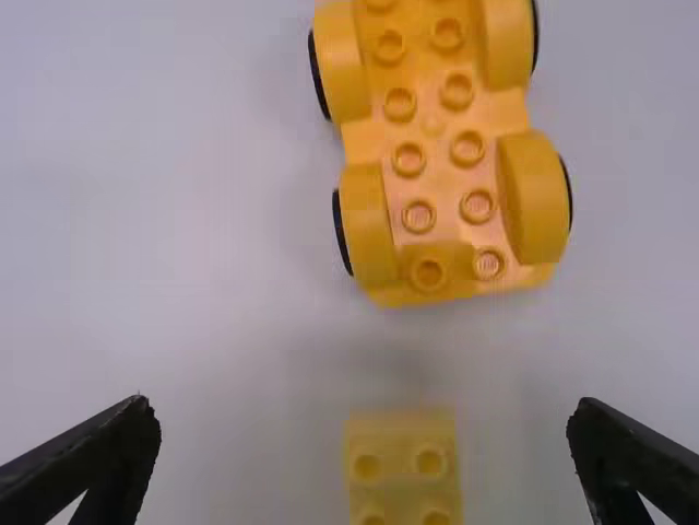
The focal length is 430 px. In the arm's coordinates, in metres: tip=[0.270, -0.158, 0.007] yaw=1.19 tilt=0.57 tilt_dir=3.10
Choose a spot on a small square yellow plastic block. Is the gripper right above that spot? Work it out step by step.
Small square yellow plastic block: pixel (401, 465)
Going straight down, the gripper lands at: (388, 385)
Gap right in the picture ~ 0.007 m
Gap up in the picture ~ -0.017 m
Picture right, in the arm's axes = (cos(yaw), sin(yaw)) = (cos(1.19), sin(1.19)) = (0.372, 0.928)
Picture up, in the arm's axes = (-sin(yaw), cos(yaw)) = (-0.928, 0.372)
Move = gap right * picture right + gap up * picture up = 0.007 * (0.372, 0.928) + (-0.017) * (-0.928, 0.372) = (0.018, 0.000) m
New position = tip + move = (0.270, -0.158) + (0.018, 0.000) = (0.288, -0.158) m
Length of the move = sqrt(0.018**2 + 0.000**2) = 0.018 m
Lined up (within 0.02 m)? 0.018 < 0.02, so yes
